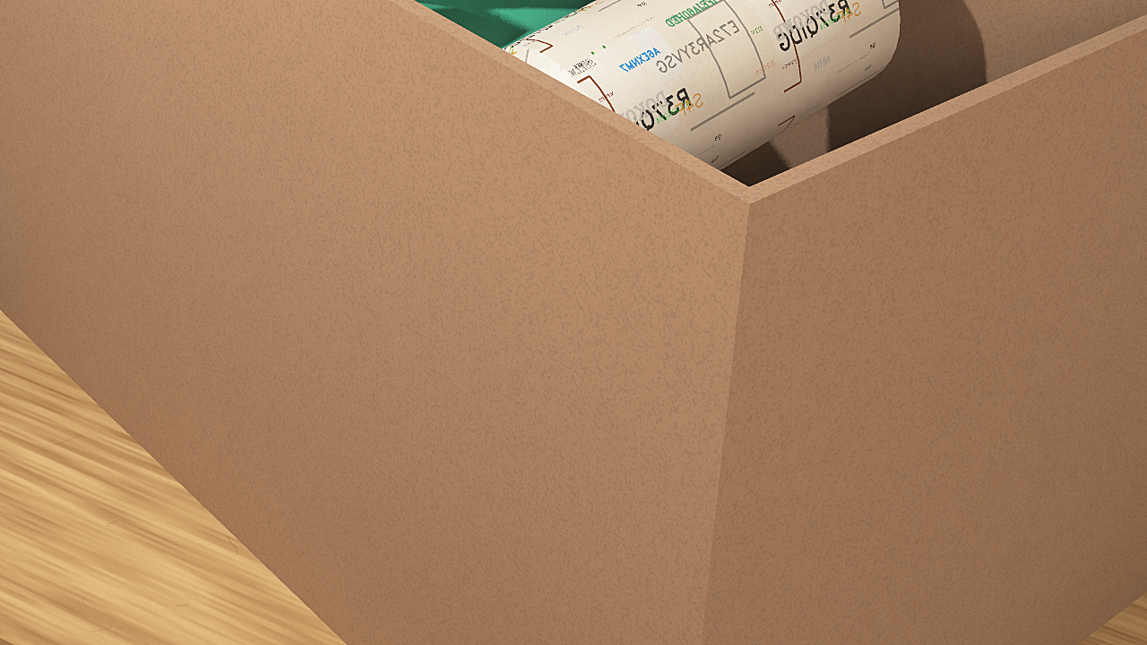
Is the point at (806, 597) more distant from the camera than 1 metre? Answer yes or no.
No.
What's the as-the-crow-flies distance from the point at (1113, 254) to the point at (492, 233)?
Around 0.157 metres.
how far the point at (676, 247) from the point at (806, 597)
Around 0.108 metres.
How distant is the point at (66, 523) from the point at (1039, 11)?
Around 0.356 metres.
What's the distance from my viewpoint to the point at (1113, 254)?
Around 0.435 metres.
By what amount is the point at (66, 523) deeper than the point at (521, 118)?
Around 0.204 metres.
